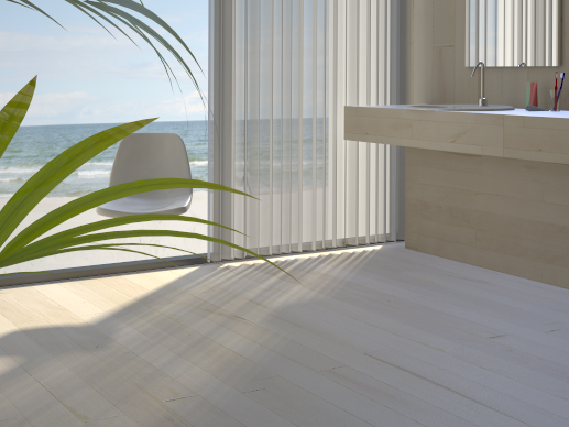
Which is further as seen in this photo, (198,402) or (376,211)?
(376,211)

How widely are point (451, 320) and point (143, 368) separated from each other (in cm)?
121

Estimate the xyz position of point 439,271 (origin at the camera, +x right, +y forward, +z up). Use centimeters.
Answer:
(74, 469, -27)

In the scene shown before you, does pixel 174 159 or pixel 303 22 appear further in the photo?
pixel 303 22

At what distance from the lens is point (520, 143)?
3.89 metres

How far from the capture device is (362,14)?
509 centimetres

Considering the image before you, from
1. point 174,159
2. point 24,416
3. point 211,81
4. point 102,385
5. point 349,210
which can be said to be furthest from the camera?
point 349,210

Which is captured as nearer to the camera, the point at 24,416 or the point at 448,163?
the point at 24,416

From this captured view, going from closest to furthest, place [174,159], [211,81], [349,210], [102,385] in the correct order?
[102,385] → [174,159] → [211,81] → [349,210]

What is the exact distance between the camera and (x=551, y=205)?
4307 mm

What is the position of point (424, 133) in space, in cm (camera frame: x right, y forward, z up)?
(64, 443, 36)

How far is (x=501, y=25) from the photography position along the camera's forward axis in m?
4.64

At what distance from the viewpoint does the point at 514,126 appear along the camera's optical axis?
3905 millimetres

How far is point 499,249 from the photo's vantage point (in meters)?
4.64

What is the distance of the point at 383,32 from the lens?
5.15m

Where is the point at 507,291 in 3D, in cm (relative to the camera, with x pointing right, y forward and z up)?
(97, 426, -34)

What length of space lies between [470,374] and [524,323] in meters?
0.69

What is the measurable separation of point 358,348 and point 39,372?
104 centimetres

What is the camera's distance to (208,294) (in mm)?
4264

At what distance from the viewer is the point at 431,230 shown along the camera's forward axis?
200 inches

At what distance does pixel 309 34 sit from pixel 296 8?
0.15m

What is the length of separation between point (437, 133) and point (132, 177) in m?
1.37

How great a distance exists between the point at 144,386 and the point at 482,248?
7.22 feet
